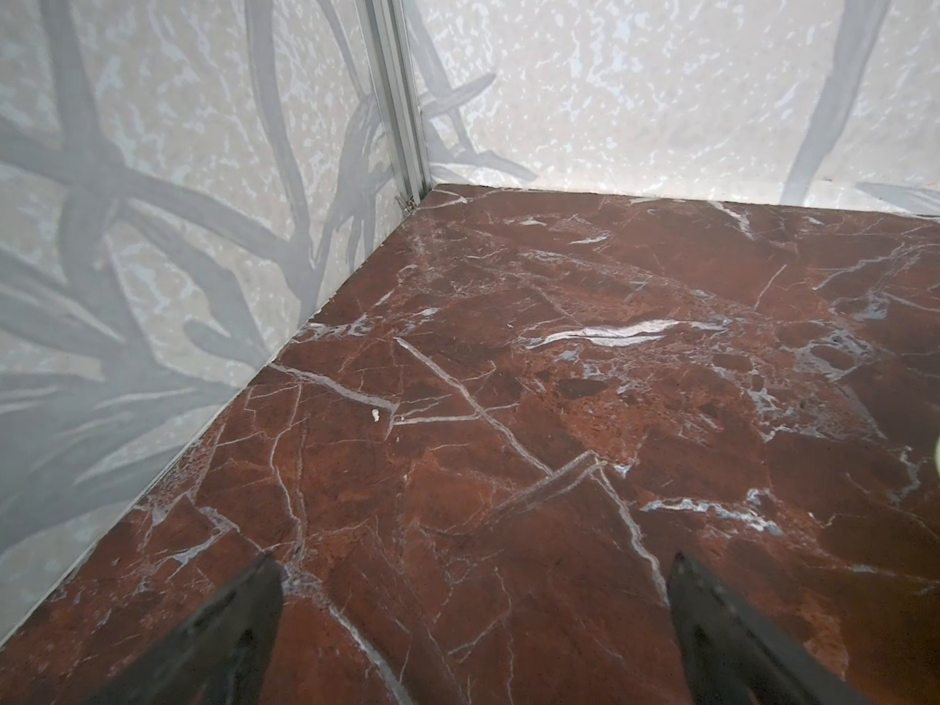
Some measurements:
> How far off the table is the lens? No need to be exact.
182 mm
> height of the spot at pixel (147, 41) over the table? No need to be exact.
163 mm
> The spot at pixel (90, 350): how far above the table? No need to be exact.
44 mm
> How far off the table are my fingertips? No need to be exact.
81 mm
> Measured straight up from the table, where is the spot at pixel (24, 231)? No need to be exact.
108 mm
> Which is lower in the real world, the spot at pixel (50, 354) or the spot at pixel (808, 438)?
The spot at pixel (808, 438)
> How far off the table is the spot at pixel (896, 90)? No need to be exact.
69 mm
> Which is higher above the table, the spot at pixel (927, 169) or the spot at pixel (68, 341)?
The spot at pixel (68, 341)
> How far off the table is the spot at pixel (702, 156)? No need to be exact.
21 mm
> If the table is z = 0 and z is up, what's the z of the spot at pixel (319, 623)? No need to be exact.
0 mm
